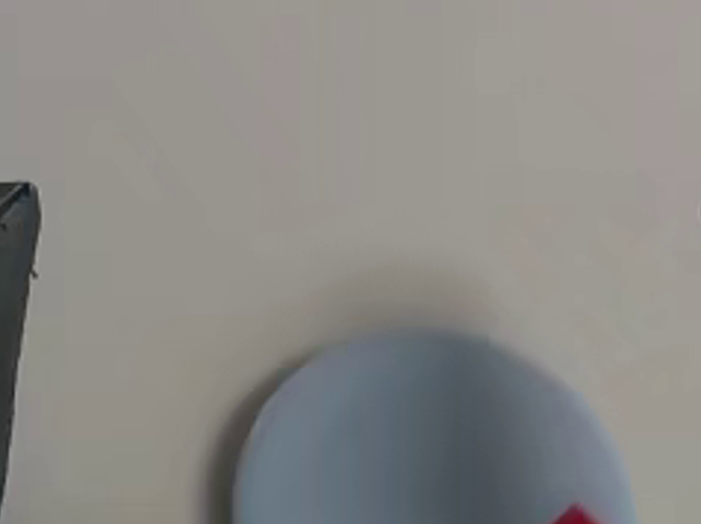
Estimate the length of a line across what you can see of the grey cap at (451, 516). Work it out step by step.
Physical span ~ 5.3 cm
Edge pixels: (231, 516), (634, 516)
Apparent span = 634 - 231 = 403 px
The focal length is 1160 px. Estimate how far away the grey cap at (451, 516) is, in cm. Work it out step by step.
Depth = focal length * physical span / apparent span = 1160 * 5.3 / 403 = 15.3 cm
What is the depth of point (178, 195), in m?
0.182
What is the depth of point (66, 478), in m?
0.154
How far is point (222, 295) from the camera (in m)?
0.171
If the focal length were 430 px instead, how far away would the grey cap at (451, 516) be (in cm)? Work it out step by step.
Depth = focal length * physical span / apparent span = 430 * 5.3 / 403 = 5.7 cm
